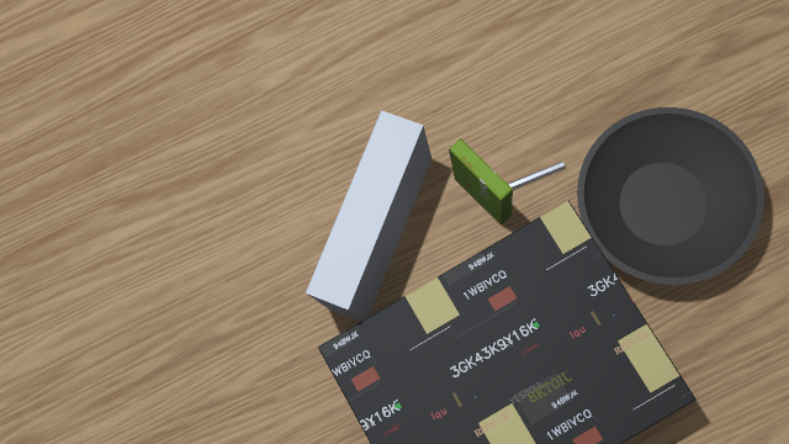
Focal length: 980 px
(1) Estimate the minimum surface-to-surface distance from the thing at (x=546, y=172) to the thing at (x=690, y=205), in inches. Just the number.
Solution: 1.0
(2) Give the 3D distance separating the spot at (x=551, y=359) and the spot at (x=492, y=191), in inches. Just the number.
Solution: 3.9
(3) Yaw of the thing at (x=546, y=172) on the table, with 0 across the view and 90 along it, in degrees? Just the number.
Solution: 21
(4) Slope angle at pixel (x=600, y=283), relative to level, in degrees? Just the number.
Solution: 0
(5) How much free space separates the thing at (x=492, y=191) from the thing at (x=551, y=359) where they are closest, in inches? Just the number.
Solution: 0.6
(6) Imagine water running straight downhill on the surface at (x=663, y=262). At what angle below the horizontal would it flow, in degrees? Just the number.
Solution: 44
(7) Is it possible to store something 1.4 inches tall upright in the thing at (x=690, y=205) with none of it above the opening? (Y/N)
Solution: N
